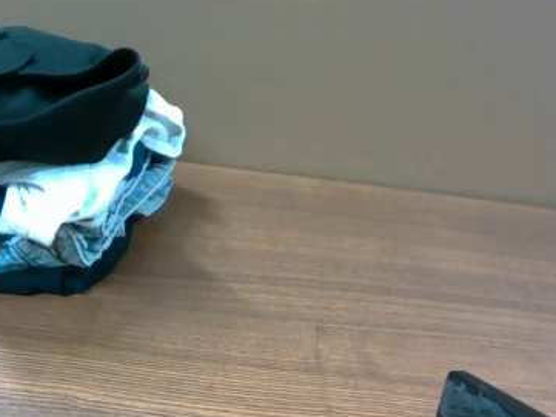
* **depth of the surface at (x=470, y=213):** 63.6 centimetres
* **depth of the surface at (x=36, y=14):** 51.4 centimetres
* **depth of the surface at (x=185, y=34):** 54.0 centimetres
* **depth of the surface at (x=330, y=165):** 63.9 centimetres
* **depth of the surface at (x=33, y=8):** 51.0 centimetres
